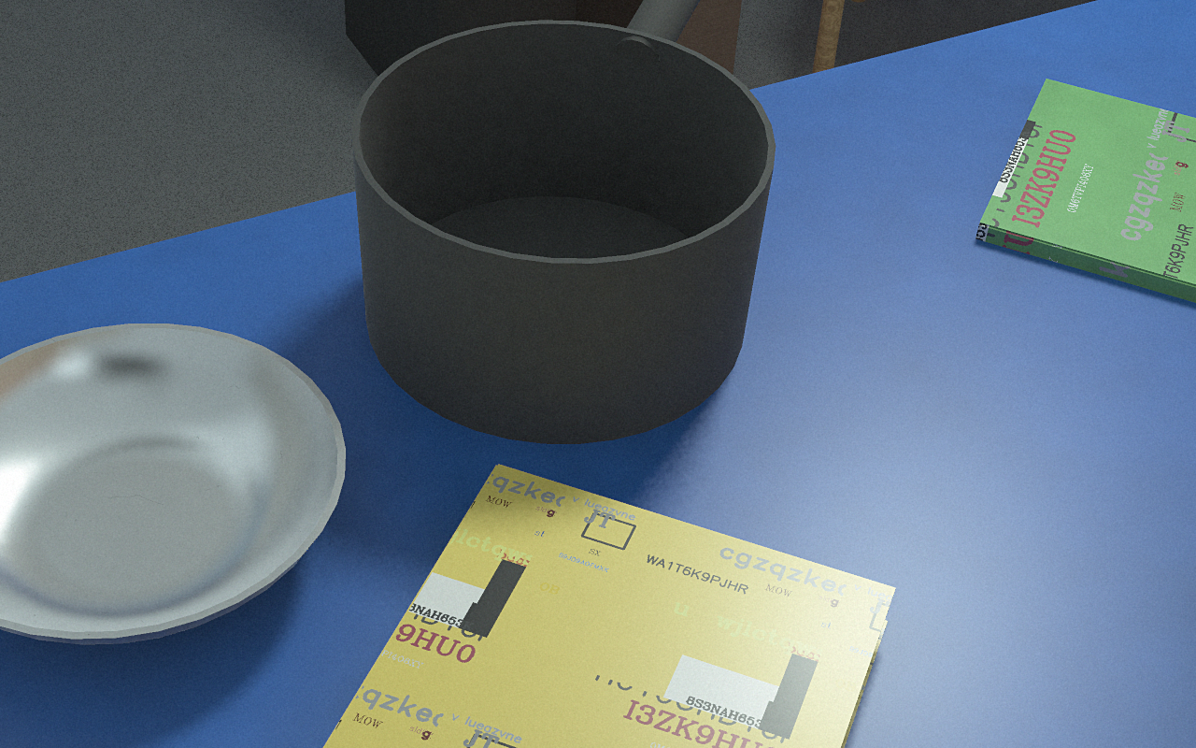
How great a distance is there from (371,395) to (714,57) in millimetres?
1579

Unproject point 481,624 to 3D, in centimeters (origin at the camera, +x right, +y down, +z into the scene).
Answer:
(-4.1, 8.7, 63.0)

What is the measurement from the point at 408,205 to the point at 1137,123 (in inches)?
14.70

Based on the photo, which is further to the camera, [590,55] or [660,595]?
[590,55]

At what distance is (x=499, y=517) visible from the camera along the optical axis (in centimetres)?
66.8

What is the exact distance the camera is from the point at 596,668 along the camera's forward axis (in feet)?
2.028

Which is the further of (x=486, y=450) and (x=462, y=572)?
(x=486, y=450)

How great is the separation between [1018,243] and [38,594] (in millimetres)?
459

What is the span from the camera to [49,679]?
62.7 centimetres

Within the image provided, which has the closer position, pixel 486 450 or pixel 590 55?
pixel 486 450

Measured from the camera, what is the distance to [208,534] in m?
0.675

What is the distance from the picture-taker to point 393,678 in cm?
61.0

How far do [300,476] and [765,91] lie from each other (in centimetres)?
36.4

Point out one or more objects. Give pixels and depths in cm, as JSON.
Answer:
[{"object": "pot", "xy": [561, 186], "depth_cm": 84.0}]

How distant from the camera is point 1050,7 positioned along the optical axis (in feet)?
9.258

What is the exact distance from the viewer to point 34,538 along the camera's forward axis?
669 millimetres

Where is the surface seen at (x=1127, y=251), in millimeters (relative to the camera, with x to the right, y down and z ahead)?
(243, -56, 827)

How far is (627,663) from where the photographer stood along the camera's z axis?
2.035 feet
